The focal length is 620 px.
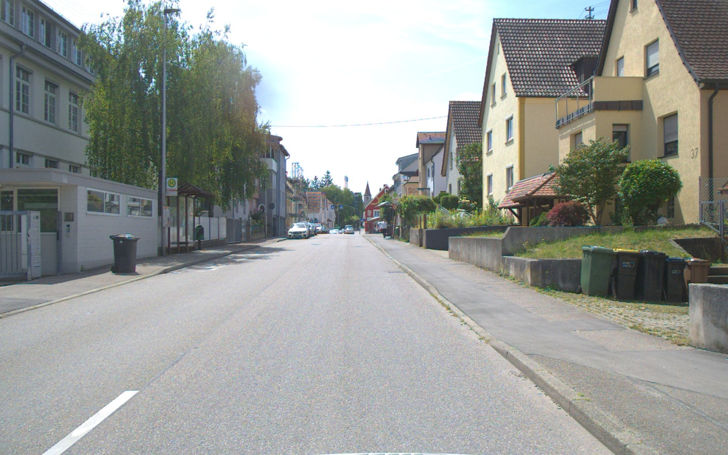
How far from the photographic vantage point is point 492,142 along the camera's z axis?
133ft

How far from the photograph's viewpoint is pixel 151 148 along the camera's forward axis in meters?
26.8

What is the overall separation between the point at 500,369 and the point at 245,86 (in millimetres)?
33110

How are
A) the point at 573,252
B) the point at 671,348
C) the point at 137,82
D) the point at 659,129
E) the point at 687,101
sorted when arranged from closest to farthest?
the point at 671,348 < the point at 573,252 < the point at 687,101 < the point at 659,129 < the point at 137,82

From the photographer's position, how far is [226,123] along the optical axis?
30416 mm

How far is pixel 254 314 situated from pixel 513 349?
453 cm

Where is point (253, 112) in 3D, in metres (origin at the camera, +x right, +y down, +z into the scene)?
(-7.00, -6.94, 39.06)

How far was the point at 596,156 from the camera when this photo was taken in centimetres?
2108

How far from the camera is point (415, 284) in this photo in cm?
1483

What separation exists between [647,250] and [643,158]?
1031 cm

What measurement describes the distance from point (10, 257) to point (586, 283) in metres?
15.8

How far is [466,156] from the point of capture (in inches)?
1890

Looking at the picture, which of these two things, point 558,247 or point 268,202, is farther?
point 268,202

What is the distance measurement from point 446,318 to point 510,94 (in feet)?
95.4

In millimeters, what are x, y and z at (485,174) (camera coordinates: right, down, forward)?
(8420, -3515, 42724)

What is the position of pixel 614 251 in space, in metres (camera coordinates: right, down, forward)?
(5.52, 0.51, 13.61)

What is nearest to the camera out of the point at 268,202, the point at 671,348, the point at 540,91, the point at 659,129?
the point at 671,348

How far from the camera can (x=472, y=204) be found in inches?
1538

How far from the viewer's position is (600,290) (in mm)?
13548

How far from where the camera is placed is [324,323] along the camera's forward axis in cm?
907

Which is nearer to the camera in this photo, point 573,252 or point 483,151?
point 573,252

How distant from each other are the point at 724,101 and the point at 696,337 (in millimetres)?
14793

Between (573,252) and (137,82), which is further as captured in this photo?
(137,82)
